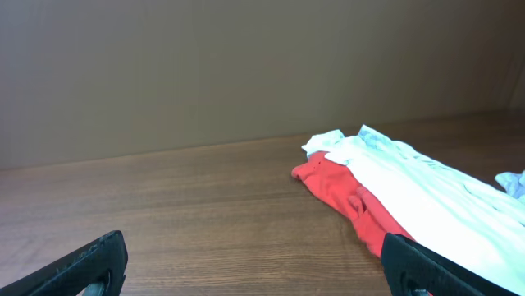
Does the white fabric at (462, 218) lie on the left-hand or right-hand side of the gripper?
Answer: Right
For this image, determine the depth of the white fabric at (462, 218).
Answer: 28.6cm
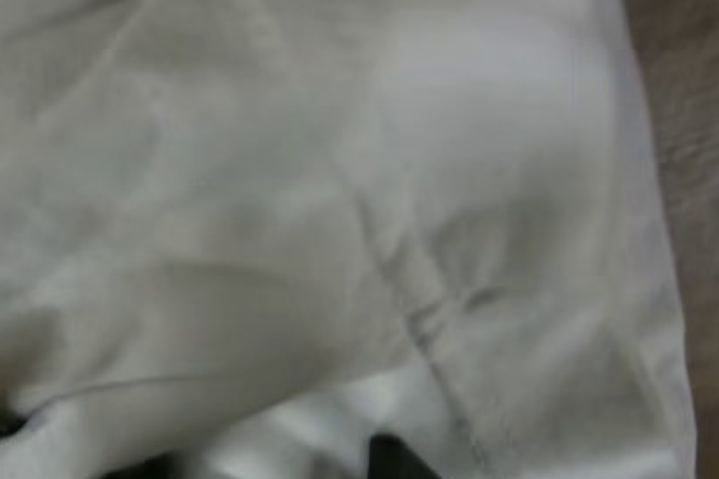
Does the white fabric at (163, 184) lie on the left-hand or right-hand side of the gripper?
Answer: Left
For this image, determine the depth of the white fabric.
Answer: 7.5cm
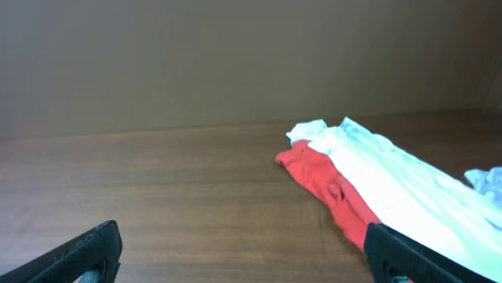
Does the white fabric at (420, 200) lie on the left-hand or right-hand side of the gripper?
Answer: Right
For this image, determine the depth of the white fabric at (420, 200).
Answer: 30.9cm
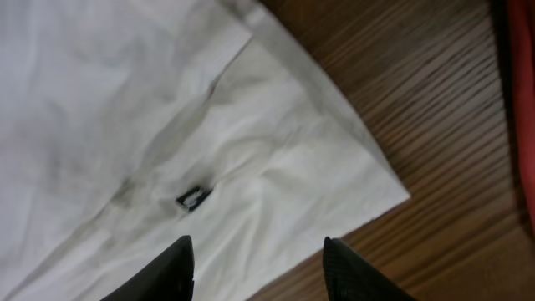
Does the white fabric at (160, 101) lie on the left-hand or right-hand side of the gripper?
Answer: Left
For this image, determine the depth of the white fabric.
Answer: 14.0cm
